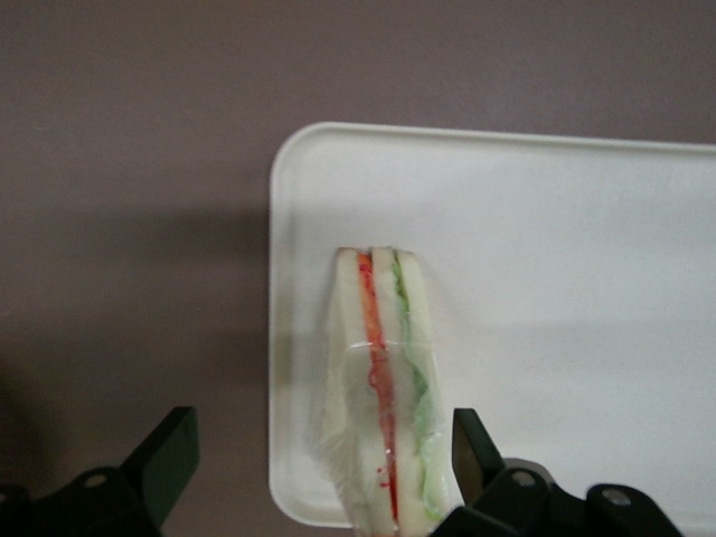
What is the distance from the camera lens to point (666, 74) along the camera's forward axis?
0.24 m

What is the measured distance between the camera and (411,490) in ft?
0.63

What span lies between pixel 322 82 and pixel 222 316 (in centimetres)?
15.7

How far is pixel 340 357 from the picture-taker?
23.8 centimetres

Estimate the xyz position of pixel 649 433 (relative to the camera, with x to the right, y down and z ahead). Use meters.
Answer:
(0.196, 0.108, 0.293)

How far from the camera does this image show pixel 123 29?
0.24m

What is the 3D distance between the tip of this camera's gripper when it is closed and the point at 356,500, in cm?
6.3

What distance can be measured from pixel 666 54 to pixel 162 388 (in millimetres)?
369

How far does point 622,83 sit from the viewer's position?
244 mm

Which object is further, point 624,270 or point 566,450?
point 566,450

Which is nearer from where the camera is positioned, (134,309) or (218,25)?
(218,25)

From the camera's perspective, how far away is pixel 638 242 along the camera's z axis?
263 mm

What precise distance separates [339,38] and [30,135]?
19.2 centimetres

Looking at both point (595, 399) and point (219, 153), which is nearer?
point (219, 153)

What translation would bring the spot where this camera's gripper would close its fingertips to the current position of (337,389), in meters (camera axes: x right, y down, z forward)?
(-0.001, 0.012, 0.078)

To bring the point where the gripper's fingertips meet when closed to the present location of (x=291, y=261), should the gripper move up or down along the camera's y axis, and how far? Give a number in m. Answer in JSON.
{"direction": "up", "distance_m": 0.061}

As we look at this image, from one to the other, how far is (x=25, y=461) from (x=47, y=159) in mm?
215

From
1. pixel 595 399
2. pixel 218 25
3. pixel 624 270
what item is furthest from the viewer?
pixel 595 399

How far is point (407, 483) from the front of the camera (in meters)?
0.19

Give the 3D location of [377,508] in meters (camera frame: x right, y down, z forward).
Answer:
(0.007, 0.103, 0.190)

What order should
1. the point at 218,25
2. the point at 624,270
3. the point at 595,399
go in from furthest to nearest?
the point at 595,399
the point at 624,270
the point at 218,25

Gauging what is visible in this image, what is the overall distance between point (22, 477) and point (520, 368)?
35.9 centimetres

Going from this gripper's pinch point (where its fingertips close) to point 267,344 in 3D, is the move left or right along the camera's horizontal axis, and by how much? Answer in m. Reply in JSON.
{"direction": "left", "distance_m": 0.049}

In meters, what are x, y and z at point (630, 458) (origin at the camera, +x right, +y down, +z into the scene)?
(0.186, 0.127, 0.298)

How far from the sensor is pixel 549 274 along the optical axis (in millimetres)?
269

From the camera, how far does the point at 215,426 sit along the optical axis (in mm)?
300

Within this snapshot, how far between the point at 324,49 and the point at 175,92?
0.296ft
